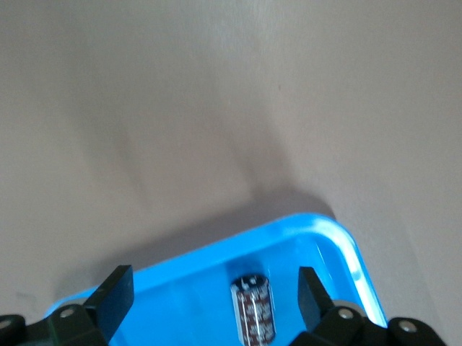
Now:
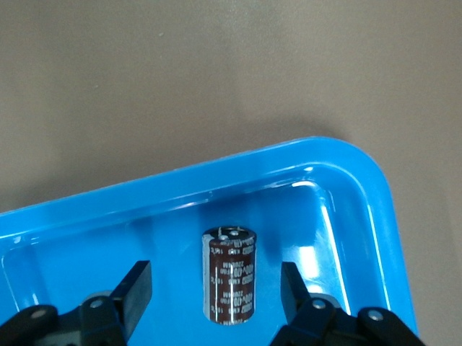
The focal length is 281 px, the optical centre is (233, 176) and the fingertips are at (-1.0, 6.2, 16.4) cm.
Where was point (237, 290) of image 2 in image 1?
[261, 324]
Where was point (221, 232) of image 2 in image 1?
[243, 281]
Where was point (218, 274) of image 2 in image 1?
[245, 314]
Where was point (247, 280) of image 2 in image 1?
[266, 316]
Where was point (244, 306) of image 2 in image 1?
[267, 334]
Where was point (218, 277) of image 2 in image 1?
[246, 316]
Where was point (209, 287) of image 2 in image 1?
[241, 324]
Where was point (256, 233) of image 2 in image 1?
[268, 280]
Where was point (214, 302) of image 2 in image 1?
[245, 333]
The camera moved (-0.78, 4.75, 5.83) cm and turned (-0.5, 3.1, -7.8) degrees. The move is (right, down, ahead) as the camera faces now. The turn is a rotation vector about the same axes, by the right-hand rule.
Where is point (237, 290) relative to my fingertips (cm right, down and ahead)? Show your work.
In image 1: (261, 324)
Lens distortion: small
Corrected for the turn = (261, 324) rotated by (0.5, -3.1, 7.8) degrees = (226, 322)
Parallax in y = 322 − 290 = 32 px
Pixels from centre = 322 − 176 = 146 px
Depth = (focal length × move down − pixels from centre × move ahead) / parallax = (281 × 4.75 − 146 × 5.83) / 32 = (1334.75 − 851.18) / 32 = 483.57 / 32 = 15.1 cm
Right of the camera = (x − centre x) × depth / focal length = (237 − 233) × 15.1 / 281 = 0.2 cm
Down from the camera = (y − centre y) × depth / focal length = (290 − 176) × 15.1 / 281 = 6.1 cm
Offset = (right, down, depth) − fingertips = (0.2, 6.1, 15.1) − (-1.0, 6.2, 16.4) = (1.2, -0.1, -1.3) cm
Is that point where the fingertips would close? yes
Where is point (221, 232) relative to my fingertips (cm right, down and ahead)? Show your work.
In image 1: (243, 281)
Lens distortion: small
Corrected for the turn = (243, 281) rotated by (0.5, -3.1, 7.8) degrees = (214, 278)
Parallax in y = 278 − 232 = 46 px
Pixels from centre = 278 − 176 = 102 px
Depth = (focal length × move down − pixels from centre × move ahead) / parallax = (281 × 4.75 − 102 × 5.83) / 46 = (1334.75 − 594.66) / 46 = 740.09 / 46 = 16.1 cm
Right of the camera = (x − centre x) × depth / focal length = (221 − 233) × 16.1 / 281 = -0.7 cm
Down from the camera = (y − centre y) × depth / focal length = (232 − 176) × 16.1 / 281 = 3.2 cm
Offset = (right, down, depth) − fingertips = (-0.7, 3.2, 16.1) − (-1.0, 6.2, 16.4) = (0.3, -3.0, -0.3) cm
Is that point where the fingertips would close? no
